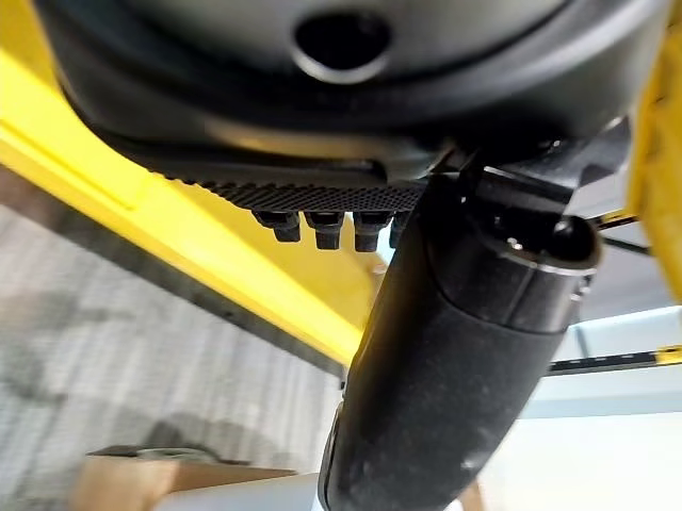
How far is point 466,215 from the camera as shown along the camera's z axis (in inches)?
2.38

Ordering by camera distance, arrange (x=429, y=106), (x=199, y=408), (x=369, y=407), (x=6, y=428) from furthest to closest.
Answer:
(x=199, y=408) → (x=6, y=428) → (x=369, y=407) → (x=429, y=106)

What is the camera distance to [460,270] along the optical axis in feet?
0.20

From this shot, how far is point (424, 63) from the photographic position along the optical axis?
45mm

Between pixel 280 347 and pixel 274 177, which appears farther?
pixel 280 347

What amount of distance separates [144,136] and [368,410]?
0.08 m

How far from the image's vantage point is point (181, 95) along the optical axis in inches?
1.82

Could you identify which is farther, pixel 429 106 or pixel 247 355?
pixel 247 355

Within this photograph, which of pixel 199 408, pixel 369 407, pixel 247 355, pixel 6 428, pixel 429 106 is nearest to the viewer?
pixel 429 106

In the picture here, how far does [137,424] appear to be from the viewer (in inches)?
21.27

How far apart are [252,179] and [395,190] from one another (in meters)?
0.03

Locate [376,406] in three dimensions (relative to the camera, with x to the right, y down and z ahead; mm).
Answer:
(5, 35, 82)

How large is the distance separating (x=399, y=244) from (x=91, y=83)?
0.194 ft

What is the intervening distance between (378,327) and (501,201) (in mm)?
39

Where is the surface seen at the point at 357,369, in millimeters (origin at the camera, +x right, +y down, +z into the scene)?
(0, 28, 89)

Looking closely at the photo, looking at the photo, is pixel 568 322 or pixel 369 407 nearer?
pixel 568 322

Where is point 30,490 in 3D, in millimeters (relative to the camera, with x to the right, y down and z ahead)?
(-436, 297, 417)

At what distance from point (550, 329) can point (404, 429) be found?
4.2cm

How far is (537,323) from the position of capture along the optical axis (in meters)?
0.06

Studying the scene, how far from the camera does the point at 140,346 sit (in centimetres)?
56.3

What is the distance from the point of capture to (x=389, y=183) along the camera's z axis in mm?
69

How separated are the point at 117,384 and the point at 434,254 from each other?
0.65 meters

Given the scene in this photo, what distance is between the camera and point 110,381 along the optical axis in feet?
1.70
